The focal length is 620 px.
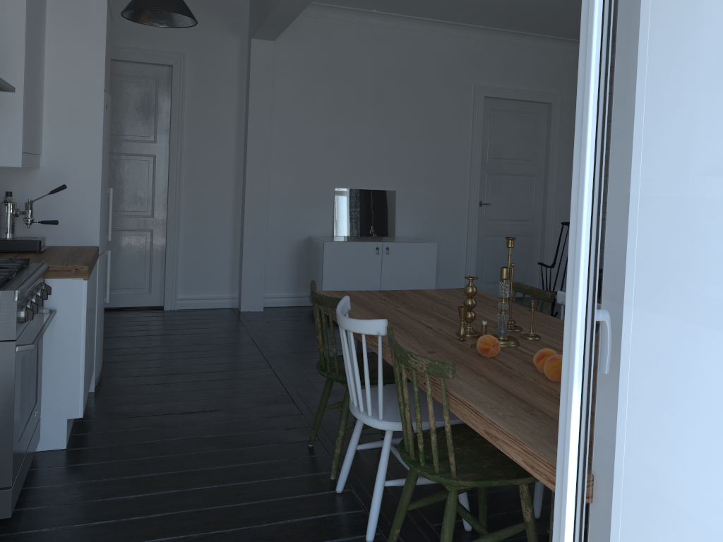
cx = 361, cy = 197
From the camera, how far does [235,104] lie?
616cm

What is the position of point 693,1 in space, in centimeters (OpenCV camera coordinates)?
(785, -463, 1468)

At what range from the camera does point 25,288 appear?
2302 mm

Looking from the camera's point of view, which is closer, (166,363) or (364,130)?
(166,363)

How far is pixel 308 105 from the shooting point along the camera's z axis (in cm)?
640

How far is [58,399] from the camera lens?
2943mm

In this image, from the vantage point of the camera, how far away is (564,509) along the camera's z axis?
3.90 feet

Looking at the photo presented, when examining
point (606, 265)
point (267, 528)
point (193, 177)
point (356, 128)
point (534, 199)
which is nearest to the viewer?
point (267, 528)

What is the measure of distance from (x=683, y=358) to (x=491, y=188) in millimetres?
10016

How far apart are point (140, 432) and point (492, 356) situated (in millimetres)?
1949

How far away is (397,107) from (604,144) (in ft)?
32.8

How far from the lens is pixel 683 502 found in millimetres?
13301

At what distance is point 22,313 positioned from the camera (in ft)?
7.57

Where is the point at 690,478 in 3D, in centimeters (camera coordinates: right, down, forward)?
(713, 611, 1349)

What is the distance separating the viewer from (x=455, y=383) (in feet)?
6.42

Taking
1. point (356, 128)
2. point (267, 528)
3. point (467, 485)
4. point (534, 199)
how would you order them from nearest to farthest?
point (467, 485), point (267, 528), point (356, 128), point (534, 199)

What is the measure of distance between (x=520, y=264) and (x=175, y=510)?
562cm

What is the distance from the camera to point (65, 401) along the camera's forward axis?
2954 mm

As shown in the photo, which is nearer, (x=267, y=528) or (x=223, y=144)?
(x=267, y=528)

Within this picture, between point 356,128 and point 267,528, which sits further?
point 356,128

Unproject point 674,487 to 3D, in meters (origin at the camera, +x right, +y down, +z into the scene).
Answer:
(6.76, 6.27, 13.42)

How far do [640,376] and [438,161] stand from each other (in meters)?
10.2

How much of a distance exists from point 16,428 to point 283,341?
2842 mm
